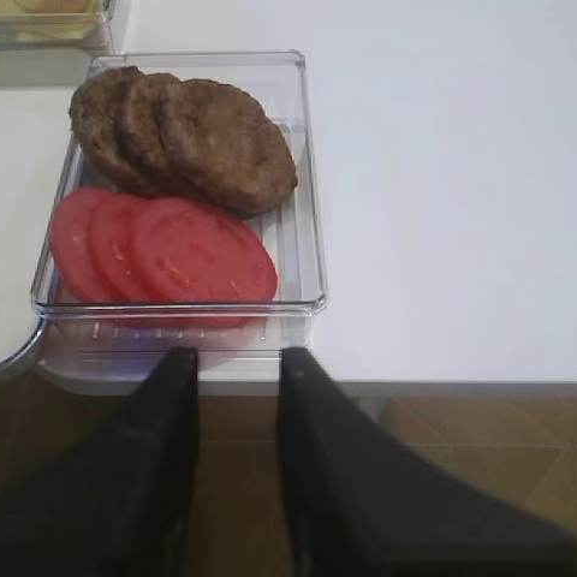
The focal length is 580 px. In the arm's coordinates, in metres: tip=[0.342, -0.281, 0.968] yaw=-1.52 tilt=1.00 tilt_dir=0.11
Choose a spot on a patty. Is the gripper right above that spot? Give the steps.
Patty: pixel (221, 143)
Going straight down, the gripper lands at: (270, 544)
Gap right in the picture ≈ -0.018 m
Gap up in the picture ≈ 0.192 m
Picture right, in the arm's axes = (cos(yaw), sin(yaw)) = (cos(-1.52), sin(-1.52)) = (0.051, -0.999)
Picture up, in the arm's axes = (-sin(yaw), cos(yaw)) = (0.999, 0.051)
Move = gap right × picture right + gap up × picture up = -0.018 × (0.051, -0.999) + 0.192 × (0.999, 0.051) = (0.191, 0.028) m
Goal = tip + move = (0.342, -0.281) + (0.191, 0.028) = (0.533, -0.253) m
Length of the move = √(0.191² + 0.028²) = 0.193 m
Lined up (within 0.02 m)? 0.193 ≥ 0.02, so no
